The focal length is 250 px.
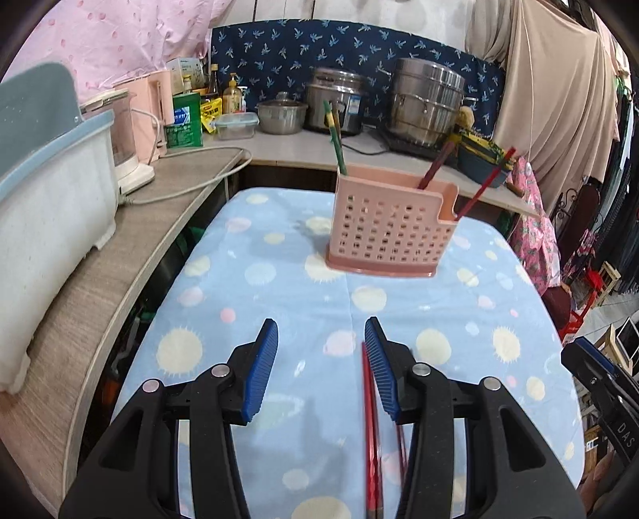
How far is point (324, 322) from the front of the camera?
29.7cm

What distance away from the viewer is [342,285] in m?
0.35

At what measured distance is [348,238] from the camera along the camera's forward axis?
0.34 m

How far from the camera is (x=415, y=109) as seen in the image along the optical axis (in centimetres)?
66.8

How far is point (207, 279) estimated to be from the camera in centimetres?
32.8

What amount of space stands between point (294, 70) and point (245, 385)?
121.4 cm

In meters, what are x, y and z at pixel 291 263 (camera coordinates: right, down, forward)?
(-0.044, 0.006, 0.370)

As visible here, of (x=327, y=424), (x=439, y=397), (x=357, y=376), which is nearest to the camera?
(x=439, y=397)

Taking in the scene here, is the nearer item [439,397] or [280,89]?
[439,397]

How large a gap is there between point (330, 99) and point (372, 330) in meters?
0.87

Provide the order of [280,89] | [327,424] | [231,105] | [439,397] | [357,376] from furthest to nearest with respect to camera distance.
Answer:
[280,89] > [231,105] > [357,376] > [327,424] > [439,397]

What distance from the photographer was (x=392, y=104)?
2.402 ft

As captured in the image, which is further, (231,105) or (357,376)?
(231,105)

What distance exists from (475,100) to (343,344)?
124.6 centimetres

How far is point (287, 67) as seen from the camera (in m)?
0.86

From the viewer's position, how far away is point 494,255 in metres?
0.44

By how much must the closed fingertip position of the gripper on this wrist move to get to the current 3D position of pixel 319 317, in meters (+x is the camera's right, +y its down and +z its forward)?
(-0.001, 0.039, 0.171)

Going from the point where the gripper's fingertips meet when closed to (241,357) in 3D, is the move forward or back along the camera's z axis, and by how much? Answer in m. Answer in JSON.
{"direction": "back", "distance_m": 0.045}

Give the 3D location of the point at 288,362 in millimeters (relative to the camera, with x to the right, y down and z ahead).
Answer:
(-35, 115, 254)

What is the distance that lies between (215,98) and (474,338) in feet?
3.52

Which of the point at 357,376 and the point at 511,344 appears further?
the point at 511,344

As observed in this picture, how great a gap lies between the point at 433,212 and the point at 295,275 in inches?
8.32

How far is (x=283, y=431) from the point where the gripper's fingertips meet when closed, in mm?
154

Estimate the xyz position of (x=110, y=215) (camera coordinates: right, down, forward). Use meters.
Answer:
(-0.304, -0.063, 0.255)

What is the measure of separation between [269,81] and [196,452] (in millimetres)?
1271

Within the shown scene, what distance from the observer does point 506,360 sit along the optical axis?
0.847 ft

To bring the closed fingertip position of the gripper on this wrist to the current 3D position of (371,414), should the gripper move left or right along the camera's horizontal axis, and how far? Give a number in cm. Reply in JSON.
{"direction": "right", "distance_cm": 5.2}
